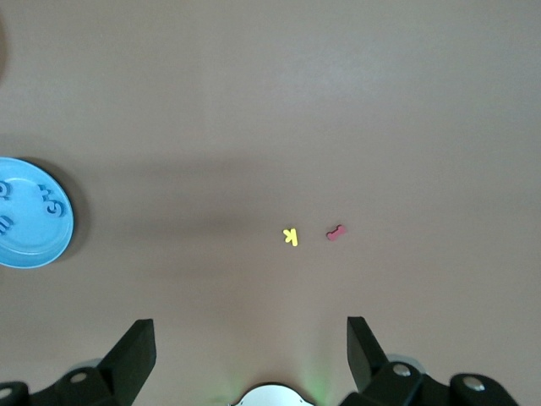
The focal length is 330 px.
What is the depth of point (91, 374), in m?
0.105
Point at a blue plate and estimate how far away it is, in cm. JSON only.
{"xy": [36, 213], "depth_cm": 57.2}
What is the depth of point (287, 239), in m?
0.592
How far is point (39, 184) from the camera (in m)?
0.558
